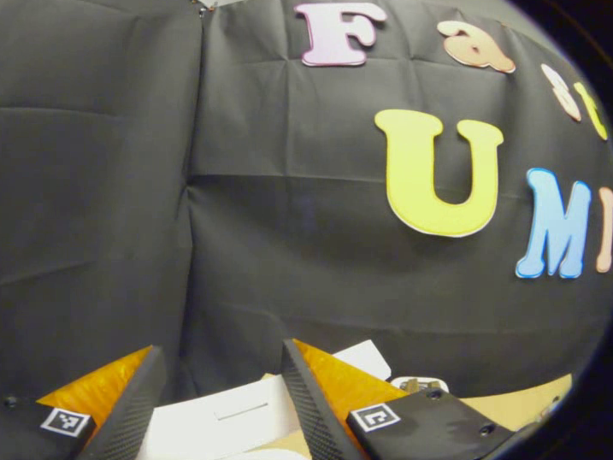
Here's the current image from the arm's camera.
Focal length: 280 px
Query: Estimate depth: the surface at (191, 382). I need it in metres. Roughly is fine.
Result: 0.84 metres
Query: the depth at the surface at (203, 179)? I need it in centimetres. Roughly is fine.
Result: 79 centimetres
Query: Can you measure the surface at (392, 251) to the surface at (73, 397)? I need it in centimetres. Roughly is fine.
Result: 68 centimetres
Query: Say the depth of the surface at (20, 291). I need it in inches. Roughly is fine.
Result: 13 inches
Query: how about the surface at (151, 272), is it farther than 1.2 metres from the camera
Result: no
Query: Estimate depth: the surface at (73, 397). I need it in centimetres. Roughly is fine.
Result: 6 centimetres
